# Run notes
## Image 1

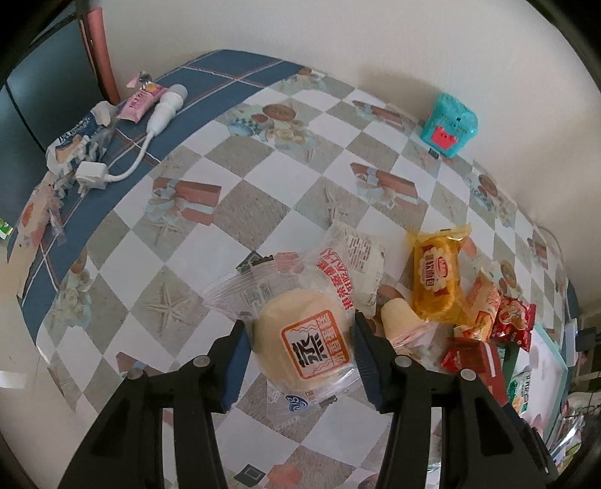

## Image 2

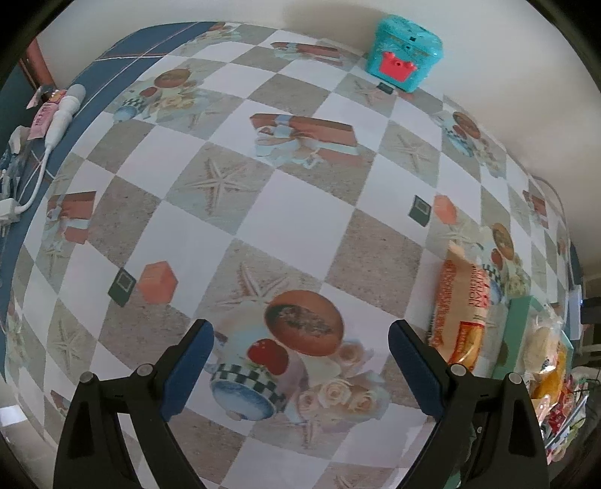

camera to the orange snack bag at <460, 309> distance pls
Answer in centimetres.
12.8 cm or so.

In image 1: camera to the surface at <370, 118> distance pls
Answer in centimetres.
31.4 cm from the camera.

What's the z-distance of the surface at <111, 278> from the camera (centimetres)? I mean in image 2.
Close to 12.8 cm.

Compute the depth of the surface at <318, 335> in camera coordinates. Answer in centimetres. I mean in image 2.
It's 14.2 cm away.

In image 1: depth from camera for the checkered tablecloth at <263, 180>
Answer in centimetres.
The camera is 24.0 cm from the checkered tablecloth at <263, 180>.

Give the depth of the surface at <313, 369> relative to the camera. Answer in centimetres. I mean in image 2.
Maybe 13.7 cm.

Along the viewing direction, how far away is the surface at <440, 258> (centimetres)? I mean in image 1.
I'd estimate 18.3 cm.

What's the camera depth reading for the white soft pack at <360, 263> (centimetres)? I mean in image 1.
20.0 cm or so.

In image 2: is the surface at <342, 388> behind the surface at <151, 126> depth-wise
No

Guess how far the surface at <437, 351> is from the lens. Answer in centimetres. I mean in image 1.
I'd estimate 19.7 cm.

